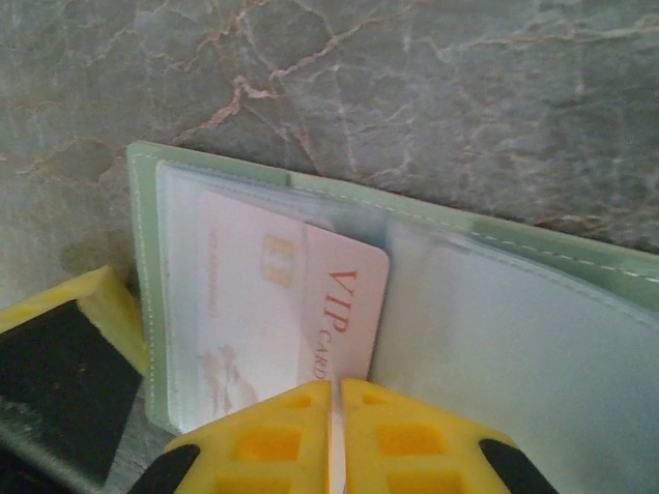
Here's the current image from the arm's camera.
Question: Let me know the depth of pixel (493, 145). I need it in mm. Answer in a sentence.
Answer: That's 73 mm.

Question: Let me know the depth of pixel (376, 422). I need it in mm. Answer in a sentence.
Answer: That's 71 mm.

Question: Let me know the depth of pixel (531, 280). I need it in mm. Answer in a sentence.
Answer: That's 72 mm.

Question: Let me know the depth of pixel (521, 409). I need it in mm. Answer in a sentence.
Answer: That's 78 mm.

Question: Let me know the depth of pixel (19, 178). I need it in mm. Answer in a sentence.
Answer: That's 190 mm.

Question: Let me know the depth of pixel (518, 178). I need it in mm. Answer in a sentence.
Answer: That's 72 mm.

